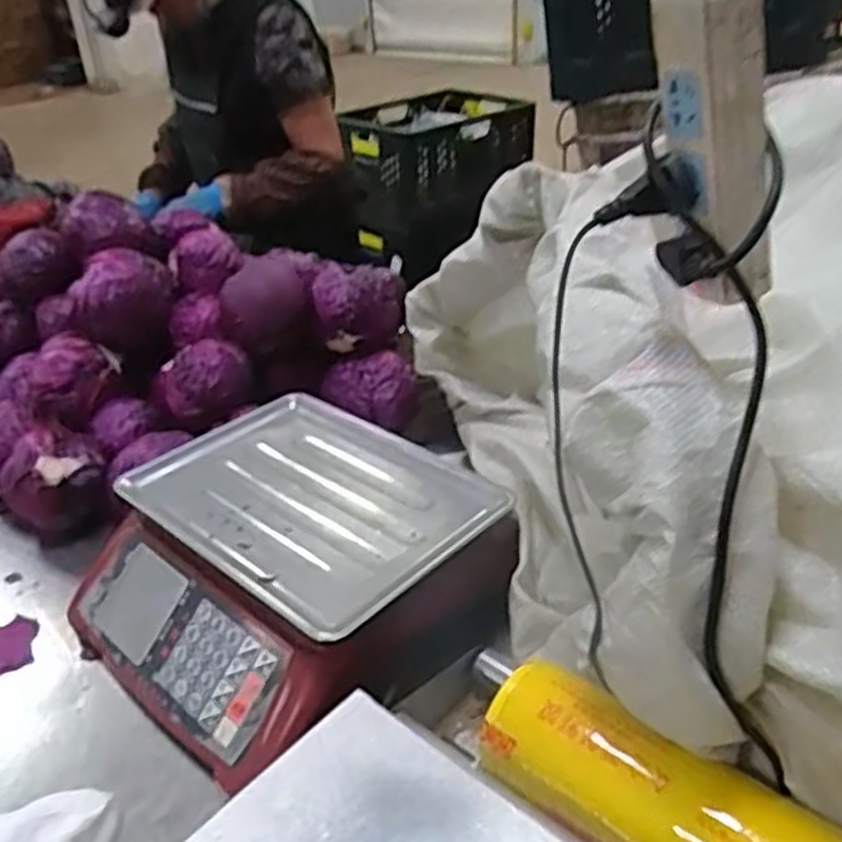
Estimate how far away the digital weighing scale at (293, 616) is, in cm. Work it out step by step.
Edge pixels: (127, 693), (501, 487)
Real size ≈ 40.9 cm
Size in the image = √((501 - 127)² + (693 - 487)²) = 427 px
Focal length ≈ 830 px
Depth = focal length × real size / size in the image = 830 × 40.9 / 427 = 79.5 cm
